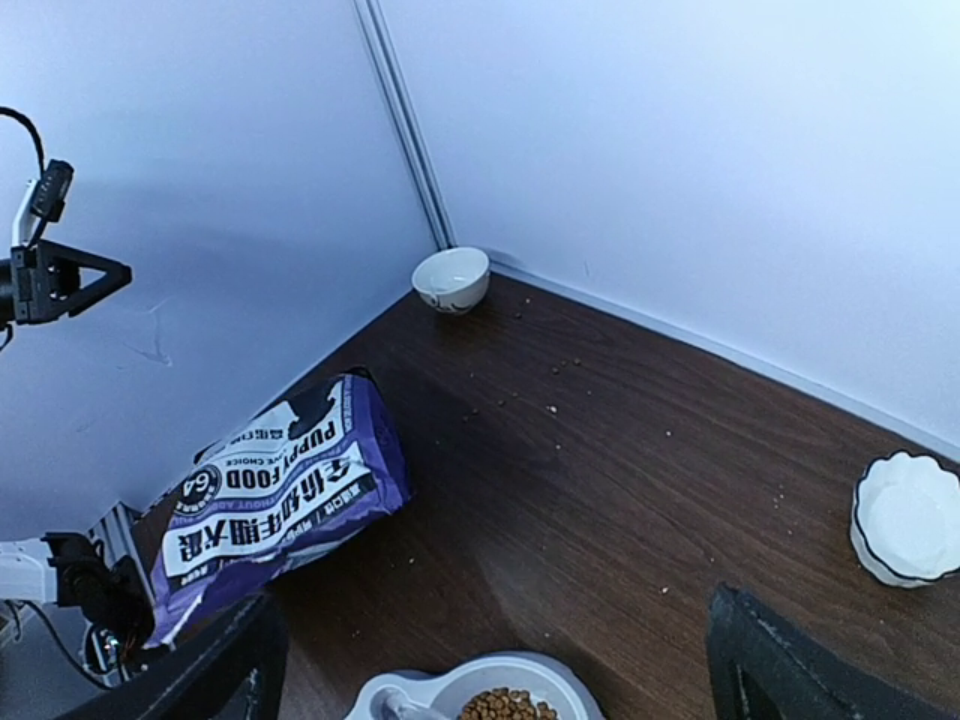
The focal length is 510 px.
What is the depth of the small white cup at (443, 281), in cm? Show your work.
True size: about 11.7 cm
Opposite edges: (411, 281), (488, 281)
Size in pixels = 488 - 411 = 77 px
Depth = focal length * true size / size in pixels = 510 * 11.7 / 77 = 77.5 cm
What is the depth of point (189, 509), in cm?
41.5
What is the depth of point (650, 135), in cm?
50.5
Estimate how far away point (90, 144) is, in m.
0.457
